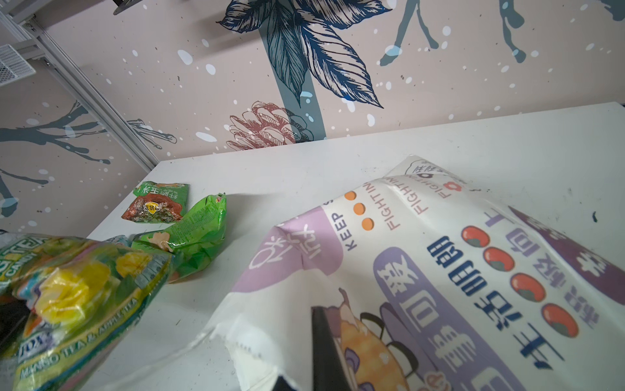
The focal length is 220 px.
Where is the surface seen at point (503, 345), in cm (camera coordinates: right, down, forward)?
(9.6, 7.1, 10.9)

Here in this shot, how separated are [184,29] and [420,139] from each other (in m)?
0.548

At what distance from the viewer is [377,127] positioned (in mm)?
518

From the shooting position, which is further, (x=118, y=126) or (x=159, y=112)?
(x=118, y=126)

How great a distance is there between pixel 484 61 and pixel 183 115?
71.7 cm

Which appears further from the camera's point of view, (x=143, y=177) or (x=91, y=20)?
(x=143, y=177)

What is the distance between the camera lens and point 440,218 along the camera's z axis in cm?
15.4

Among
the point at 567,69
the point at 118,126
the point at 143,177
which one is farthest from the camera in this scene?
the point at 143,177

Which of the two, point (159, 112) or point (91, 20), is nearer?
point (91, 20)

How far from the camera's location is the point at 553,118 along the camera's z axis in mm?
385

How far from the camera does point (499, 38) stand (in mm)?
368

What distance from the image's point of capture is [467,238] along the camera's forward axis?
0.145 m

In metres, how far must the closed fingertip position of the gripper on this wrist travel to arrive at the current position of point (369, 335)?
0.033

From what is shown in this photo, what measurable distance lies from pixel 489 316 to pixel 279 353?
11.7cm

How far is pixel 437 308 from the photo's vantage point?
121mm

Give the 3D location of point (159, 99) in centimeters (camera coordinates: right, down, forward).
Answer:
(-42.0, -24.2, 60.7)

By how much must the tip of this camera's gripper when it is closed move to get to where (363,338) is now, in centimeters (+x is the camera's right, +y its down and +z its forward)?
(2.4, 1.4, 0.9)

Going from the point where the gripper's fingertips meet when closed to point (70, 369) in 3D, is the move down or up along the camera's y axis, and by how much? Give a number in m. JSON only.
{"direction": "down", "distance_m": 0.058}

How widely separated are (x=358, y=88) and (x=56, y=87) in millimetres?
774

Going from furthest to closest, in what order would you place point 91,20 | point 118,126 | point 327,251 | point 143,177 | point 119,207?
point 143,177
point 118,126
point 119,207
point 91,20
point 327,251

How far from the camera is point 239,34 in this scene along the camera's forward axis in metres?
0.456

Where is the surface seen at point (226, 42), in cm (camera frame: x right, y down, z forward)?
(-18.4, -30.4, 47.4)

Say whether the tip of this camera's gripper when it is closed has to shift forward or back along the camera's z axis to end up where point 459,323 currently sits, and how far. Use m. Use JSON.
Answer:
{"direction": "forward", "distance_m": 0.021}

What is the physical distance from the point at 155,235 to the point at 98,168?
1.609 feet

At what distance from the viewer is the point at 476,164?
0.368m

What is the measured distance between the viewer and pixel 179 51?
1.664 feet

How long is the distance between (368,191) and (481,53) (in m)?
0.410
